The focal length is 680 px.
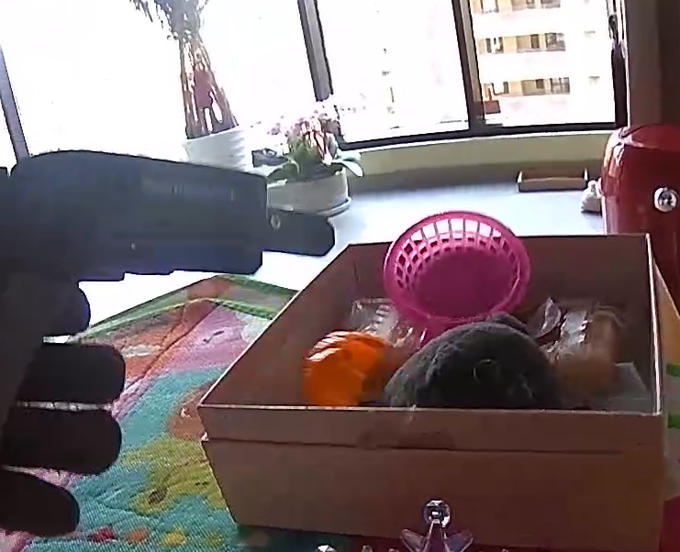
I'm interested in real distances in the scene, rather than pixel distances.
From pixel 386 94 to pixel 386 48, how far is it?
0.228 metres

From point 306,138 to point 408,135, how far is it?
1.674 ft

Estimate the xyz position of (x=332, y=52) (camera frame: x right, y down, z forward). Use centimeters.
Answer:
(-5.7, -106.3, 313.0)

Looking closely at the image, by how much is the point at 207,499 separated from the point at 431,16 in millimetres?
2924

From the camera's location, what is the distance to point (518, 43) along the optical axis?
2862 millimetres

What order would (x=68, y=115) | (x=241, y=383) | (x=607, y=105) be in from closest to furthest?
1. (x=241, y=383)
2. (x=607, y=105)
3. (x=68, y=115)

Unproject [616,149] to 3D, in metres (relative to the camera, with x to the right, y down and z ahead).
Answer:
(0.371, -0.187, 0.885)

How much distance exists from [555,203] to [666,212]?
1805mm

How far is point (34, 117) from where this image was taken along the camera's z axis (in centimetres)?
370.8

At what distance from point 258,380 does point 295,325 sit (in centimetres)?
5.2

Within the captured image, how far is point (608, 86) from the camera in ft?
9.212

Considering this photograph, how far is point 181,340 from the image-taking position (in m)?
0.550

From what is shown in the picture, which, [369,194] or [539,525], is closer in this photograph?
[539,525]

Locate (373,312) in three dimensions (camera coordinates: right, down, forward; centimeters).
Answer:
(2.0, 2.2, 41.2)

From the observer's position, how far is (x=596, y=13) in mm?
2690

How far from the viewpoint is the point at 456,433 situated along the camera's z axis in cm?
24.9

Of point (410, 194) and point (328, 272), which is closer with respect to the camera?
point (328, 272)

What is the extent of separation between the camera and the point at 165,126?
350.1 cm

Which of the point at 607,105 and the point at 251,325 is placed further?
the point at 607,105

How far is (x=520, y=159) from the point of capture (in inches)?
113.99

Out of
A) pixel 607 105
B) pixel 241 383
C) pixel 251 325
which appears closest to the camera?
pixel 241 383

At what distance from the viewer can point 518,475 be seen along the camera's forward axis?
0.807 ft

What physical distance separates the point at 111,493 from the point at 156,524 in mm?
49
